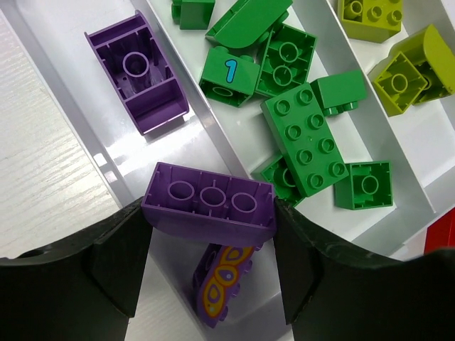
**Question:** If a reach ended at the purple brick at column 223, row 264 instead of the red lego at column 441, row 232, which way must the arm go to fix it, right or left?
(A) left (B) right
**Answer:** B

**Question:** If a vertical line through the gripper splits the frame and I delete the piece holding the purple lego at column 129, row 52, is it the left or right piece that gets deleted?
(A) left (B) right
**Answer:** A

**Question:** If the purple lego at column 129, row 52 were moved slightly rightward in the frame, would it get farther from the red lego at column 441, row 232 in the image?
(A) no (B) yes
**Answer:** A

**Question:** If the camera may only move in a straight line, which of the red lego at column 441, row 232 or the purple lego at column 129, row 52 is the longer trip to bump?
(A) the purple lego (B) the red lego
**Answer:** B

